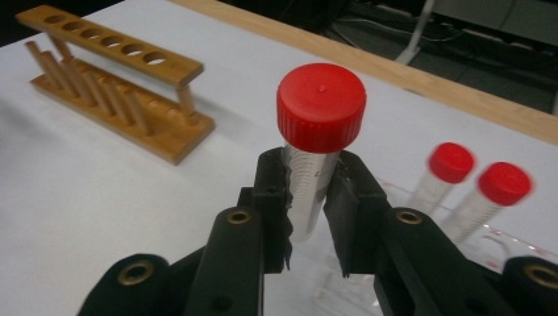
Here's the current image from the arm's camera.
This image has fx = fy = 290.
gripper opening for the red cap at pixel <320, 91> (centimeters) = 2
